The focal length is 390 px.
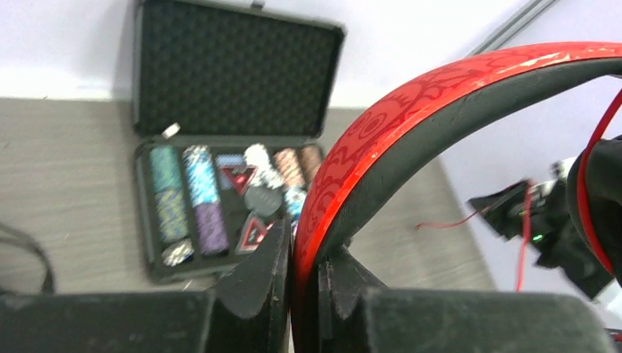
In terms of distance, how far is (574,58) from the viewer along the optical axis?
0.305ft

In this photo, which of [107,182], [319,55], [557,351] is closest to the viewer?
[557,351]

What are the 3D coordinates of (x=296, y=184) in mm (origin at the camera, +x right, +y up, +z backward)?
(-25, -14, -668)

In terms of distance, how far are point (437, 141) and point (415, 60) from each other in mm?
842

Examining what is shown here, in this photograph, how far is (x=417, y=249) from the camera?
81.9 cm

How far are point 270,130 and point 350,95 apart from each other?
0.965 feet

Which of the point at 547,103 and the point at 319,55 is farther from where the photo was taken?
the point at 547,103

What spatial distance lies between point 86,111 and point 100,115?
0.020 metres

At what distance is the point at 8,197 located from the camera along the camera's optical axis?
1.684ft

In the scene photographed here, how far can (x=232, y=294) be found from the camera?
0.074m

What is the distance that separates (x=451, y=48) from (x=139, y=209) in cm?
72.5

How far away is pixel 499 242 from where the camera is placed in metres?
0.888

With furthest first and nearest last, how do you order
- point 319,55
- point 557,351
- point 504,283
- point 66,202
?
point 504,283 > point 319,55 > point 66,202 > point 557,351

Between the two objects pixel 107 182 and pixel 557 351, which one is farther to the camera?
pixel 107 182

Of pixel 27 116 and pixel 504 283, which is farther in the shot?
pixel 504 283

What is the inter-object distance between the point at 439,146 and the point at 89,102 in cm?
66.9

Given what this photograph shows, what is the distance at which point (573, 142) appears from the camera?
76.2 cm

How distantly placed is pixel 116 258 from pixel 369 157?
0.548 meters

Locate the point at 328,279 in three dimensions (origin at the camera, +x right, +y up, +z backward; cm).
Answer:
(0.4, -2.2, -8.4)

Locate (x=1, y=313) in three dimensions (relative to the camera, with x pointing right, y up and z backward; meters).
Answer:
(-0.028, -0.012, -0.034)

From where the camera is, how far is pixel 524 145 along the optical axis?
842 millimetres

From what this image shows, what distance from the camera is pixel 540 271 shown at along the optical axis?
2.682ft

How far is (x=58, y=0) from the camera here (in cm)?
49.9
